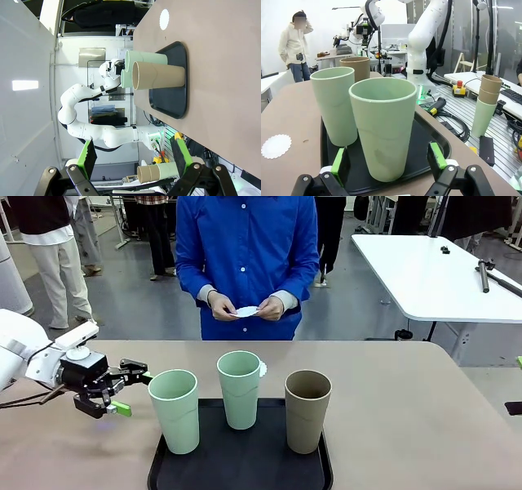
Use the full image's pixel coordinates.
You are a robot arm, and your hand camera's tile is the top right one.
Out of the lone coaster located at column 277, row 146 and the spot at pixel column 289, row 37, closest to the camera is the lone coaster located at column 277, row 146.
Along the camera's viewing axis, the spot at pixel column 464, row 114 is 69.1 cm out.
The spot at pixel column 483, row 126 has a depth from the camera of 49.4 cm.
